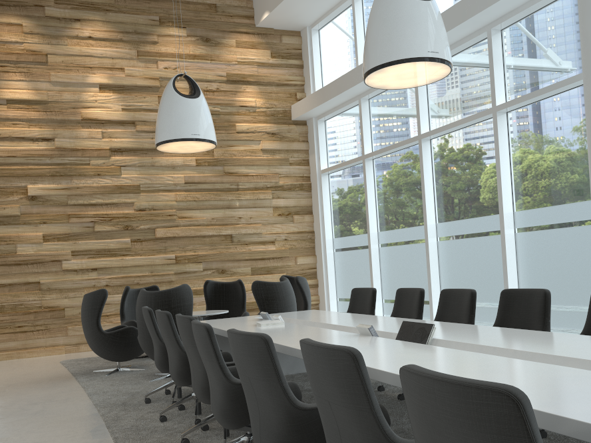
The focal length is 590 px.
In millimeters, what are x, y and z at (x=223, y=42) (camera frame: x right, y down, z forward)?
(-1431, -3532, 11970)

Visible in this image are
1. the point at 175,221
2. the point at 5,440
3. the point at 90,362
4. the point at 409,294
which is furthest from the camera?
the point at 175,221

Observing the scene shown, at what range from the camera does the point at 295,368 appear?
683 centimetres

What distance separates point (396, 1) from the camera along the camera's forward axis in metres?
5.76

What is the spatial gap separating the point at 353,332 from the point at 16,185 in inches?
310

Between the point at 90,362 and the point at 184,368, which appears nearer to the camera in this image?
the point at 184,368

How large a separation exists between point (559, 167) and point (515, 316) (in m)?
3.20

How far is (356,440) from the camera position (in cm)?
211

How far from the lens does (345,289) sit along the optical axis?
11700 millimetres

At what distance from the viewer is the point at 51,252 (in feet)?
34.1

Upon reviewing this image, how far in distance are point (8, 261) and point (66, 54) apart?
12.7 feet

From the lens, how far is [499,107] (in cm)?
787

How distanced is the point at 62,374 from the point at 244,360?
618 cm

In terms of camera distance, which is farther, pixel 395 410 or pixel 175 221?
pixel 175 221

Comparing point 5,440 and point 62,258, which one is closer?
point 5,440

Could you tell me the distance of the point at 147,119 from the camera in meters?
11.2

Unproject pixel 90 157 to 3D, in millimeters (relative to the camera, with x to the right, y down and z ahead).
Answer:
(-3733, -1162, 10798)

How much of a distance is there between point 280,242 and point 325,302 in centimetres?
153

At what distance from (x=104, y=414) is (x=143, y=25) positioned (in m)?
8.24

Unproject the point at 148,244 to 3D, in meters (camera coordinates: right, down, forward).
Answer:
(-2.76, 0.43, 11.05)

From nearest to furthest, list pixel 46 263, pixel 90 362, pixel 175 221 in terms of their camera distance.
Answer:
pixel 90 362 < pixel 46 263 < pixel 175 221

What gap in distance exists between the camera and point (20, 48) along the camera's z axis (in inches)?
418

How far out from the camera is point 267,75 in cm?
1220
